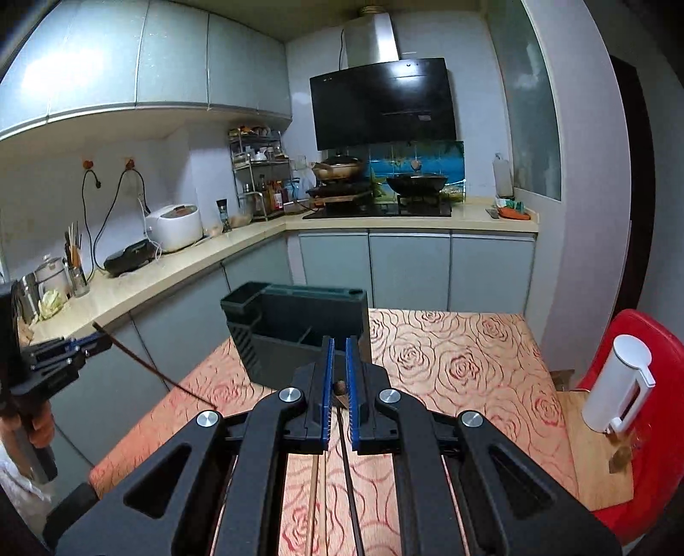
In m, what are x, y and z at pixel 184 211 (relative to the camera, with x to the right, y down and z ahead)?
(-0.741, -0.331, 1.068)

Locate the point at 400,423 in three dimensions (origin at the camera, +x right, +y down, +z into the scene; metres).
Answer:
(0.017, 0.040, 0.065)

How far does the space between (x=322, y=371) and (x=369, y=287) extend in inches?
46.78

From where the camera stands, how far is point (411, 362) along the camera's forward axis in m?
0.43

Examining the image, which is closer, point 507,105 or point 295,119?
point 507,105

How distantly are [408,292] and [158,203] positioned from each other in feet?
4.78

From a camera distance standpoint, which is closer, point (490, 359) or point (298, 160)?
point (490, 359)

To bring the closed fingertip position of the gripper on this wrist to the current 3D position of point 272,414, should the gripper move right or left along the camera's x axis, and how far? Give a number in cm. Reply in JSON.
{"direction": "left", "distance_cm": 2.0}

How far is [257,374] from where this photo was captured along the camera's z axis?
406mm

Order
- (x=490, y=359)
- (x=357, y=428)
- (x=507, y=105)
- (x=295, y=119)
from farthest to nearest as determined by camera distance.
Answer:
(x=295, y=119)
(x=507, y=105)
(x=490, y=359)
(x=357, y=428)

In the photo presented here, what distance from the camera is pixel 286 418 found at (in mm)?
70

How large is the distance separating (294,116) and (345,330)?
178.3cm

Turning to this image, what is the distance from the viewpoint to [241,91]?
113.1cm

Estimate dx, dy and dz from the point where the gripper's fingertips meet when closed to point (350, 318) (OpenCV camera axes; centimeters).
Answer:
(1.3, 1.2, 20.6)

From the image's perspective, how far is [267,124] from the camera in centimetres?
150.5

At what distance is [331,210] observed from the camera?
1.43 metres

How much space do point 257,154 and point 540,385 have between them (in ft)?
5.50

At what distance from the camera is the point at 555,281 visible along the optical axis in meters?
0.67

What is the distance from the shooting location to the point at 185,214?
1.07 metres

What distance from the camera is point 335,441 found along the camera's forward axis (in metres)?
0.30

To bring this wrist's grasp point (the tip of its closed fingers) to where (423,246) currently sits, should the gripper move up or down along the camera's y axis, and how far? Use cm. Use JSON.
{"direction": "up", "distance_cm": 18.1}

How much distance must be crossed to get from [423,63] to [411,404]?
1.66 m

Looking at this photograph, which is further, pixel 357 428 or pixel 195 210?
pixel 195 210

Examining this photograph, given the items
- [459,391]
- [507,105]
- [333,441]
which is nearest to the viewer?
[333,441]

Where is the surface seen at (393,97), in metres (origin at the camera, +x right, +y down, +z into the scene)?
(0.304, -1.046, 1.216)

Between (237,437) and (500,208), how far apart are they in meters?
1.29

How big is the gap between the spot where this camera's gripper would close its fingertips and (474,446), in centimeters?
8.4
